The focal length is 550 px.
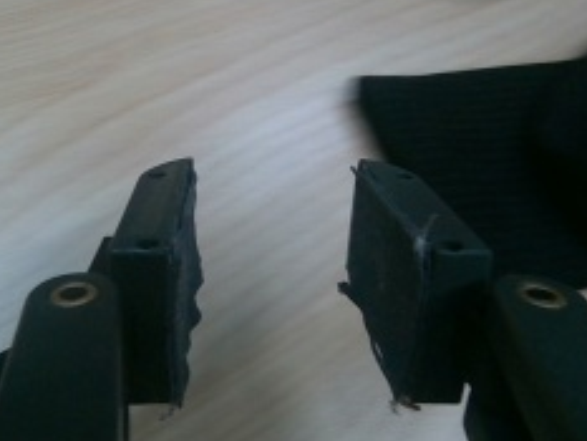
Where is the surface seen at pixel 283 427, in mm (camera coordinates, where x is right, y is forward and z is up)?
(-3, 126, -46)

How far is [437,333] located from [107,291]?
0.04 meters

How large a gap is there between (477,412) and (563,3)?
0.625 feet

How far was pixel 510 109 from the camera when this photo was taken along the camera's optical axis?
7.04 inches

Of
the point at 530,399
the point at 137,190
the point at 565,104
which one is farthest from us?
the point at 565,104

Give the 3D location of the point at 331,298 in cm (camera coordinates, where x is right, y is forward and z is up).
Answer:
(0.9, 14.1, -2.0)

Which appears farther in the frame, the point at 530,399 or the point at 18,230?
the point at 18,230

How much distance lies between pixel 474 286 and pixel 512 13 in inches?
6.40

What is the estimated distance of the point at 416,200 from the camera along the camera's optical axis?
0.09 meters

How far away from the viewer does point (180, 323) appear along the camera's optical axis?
0.257 ft

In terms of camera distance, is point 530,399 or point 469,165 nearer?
point 530,399

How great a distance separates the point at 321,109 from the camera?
16.6 cm

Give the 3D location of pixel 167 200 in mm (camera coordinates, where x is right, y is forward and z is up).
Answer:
(-20, 85, 3)

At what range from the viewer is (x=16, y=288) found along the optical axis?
123 millimetres

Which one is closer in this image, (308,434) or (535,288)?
(535,288)

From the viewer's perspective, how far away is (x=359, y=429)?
0.13 m

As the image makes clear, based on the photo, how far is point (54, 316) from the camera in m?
0.06

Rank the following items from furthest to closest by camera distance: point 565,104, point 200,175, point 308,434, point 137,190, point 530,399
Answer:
point 565,104, point 200,175, point 308,434, point 137,190, point 530,399

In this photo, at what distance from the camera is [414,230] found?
8.1 centimetres

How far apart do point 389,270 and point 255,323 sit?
55 mm

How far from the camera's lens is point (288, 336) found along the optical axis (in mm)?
135

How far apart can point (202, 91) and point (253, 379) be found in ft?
0.27

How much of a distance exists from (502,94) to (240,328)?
0.11m
